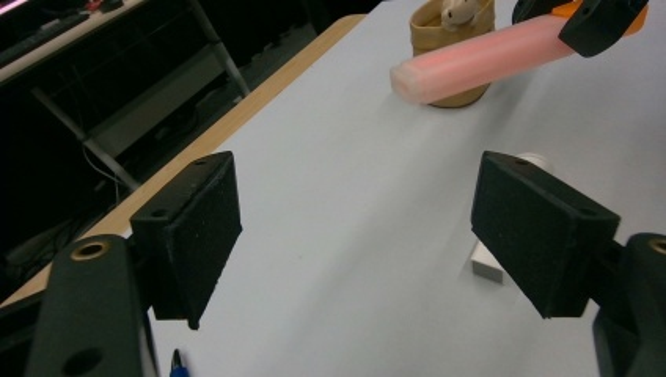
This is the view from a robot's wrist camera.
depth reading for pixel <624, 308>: 6 centimeters.
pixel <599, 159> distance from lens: 24 centimeters.
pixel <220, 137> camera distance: 48 centimeters.
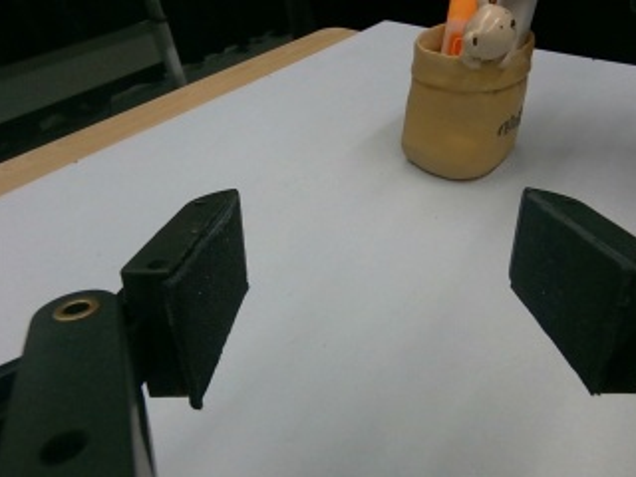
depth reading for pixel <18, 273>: 26 centimeters.
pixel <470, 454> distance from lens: 16 centimeters.
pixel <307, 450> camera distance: 17 centimeters.
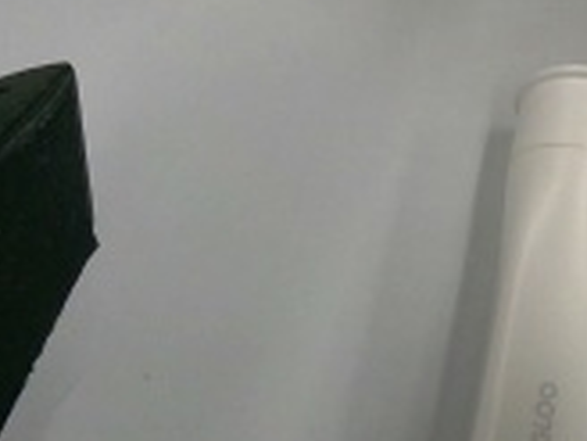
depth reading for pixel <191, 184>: 18 centimeters.
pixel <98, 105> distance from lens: 19 centimeters.
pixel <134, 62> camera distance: 19 centimeters.
